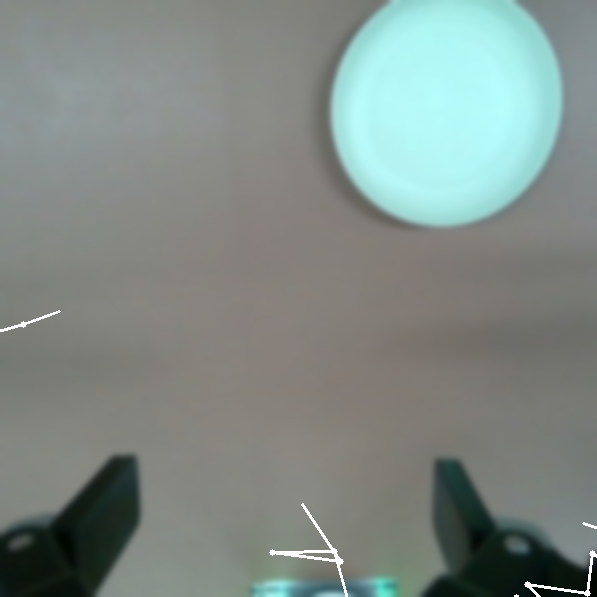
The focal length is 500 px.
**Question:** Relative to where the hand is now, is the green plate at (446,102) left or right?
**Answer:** right

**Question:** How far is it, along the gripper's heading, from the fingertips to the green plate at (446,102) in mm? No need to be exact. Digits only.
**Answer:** 371

